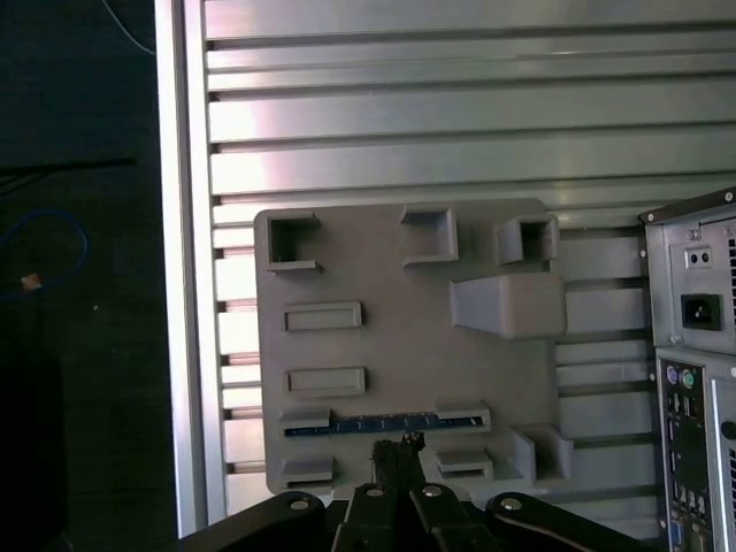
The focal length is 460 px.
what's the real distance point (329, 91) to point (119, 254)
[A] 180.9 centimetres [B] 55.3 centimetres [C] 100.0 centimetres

C

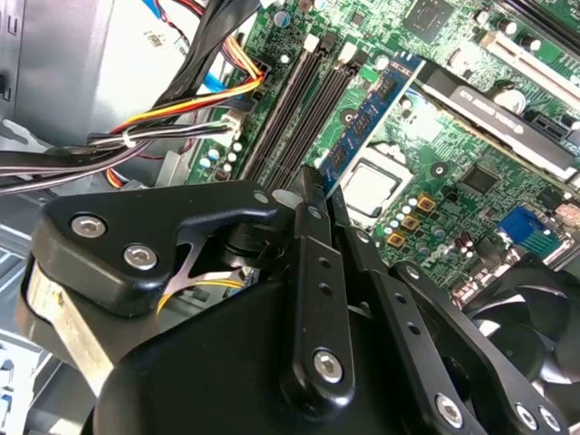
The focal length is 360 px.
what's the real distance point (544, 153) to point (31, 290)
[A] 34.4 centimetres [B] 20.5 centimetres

B

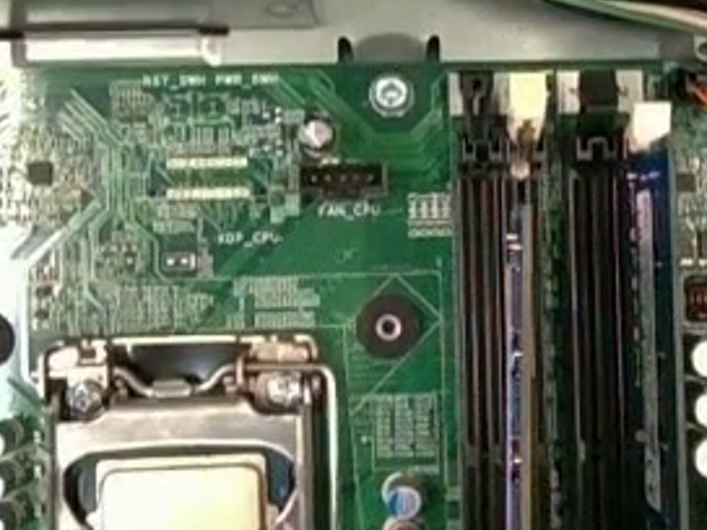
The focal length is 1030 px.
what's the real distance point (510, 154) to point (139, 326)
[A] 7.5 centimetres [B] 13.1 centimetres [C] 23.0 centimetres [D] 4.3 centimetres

A

